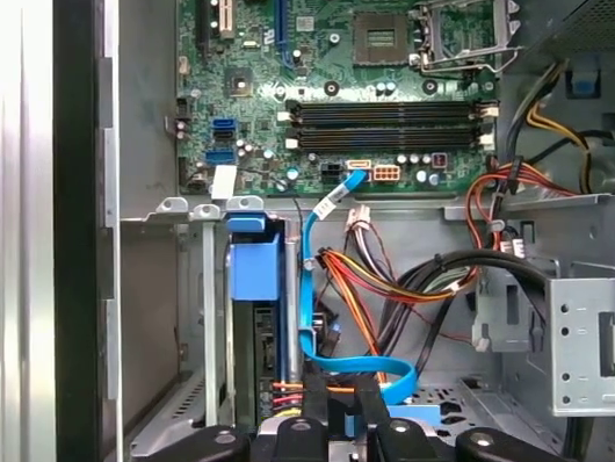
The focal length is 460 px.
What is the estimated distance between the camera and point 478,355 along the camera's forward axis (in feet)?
1.18

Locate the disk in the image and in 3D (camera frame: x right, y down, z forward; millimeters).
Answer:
(260,334), at (-22, 49, 217)

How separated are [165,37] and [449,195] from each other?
0.24 metres

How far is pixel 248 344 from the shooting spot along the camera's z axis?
0.22 metres

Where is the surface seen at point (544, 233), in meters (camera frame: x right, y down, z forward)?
(0.143, 0.002, 0.275)

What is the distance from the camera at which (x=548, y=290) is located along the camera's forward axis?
20.4 centimetres

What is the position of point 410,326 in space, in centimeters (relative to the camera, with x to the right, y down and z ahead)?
(8.0, 7.5, 36.0)

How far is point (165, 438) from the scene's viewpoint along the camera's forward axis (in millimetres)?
233

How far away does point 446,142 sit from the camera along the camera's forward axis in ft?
1.11

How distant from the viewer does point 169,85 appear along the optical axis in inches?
13.51

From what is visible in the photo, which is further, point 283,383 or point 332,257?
point 332,257

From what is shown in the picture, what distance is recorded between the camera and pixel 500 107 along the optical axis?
0.35 metres

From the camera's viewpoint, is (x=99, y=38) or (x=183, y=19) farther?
(x=183, y=19)

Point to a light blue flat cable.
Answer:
(310, 295)

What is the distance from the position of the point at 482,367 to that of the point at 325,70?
10.26 inches

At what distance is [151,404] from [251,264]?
135 mm

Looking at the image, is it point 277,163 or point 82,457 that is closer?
point 82,457

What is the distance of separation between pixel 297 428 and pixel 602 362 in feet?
0.52

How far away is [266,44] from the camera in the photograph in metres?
0.35
